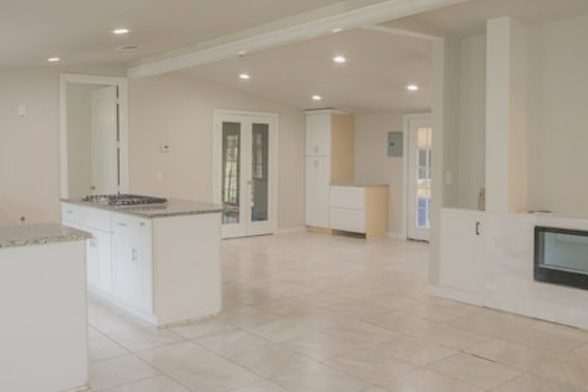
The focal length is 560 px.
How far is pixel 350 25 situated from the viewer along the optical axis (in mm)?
4122

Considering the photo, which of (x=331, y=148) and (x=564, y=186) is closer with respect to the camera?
(x=564, y=186)

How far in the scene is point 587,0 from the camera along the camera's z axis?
4.40 m

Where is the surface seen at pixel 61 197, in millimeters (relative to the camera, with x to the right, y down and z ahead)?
(-2884, 22, 6694)

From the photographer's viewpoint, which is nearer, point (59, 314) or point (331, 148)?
point (59, 314)

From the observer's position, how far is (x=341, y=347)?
4.01 metres

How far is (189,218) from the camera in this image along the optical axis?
4.48m

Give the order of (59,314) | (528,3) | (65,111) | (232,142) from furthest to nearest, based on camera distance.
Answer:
(232,142)
(65,111)
(528,3)
(59,314)

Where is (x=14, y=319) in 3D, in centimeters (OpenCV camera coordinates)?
(-150, 67, 293)

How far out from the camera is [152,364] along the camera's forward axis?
3.61m

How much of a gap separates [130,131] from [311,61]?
2.70m

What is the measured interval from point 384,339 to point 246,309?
125cm

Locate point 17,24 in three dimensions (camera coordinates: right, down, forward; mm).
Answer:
(-1882, -1167, 3576)

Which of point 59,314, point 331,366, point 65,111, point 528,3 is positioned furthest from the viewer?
point 65,111

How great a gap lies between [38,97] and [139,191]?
1849 millimetres

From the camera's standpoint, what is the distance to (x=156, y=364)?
3610mm

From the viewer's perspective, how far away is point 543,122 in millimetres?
5169

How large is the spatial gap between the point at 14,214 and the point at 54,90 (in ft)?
5.16

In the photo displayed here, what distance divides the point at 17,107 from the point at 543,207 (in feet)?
18.7

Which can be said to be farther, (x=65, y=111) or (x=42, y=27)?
(x=65, y=111)

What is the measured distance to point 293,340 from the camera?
162 inches

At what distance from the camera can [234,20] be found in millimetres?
4541

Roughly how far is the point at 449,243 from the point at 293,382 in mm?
2542
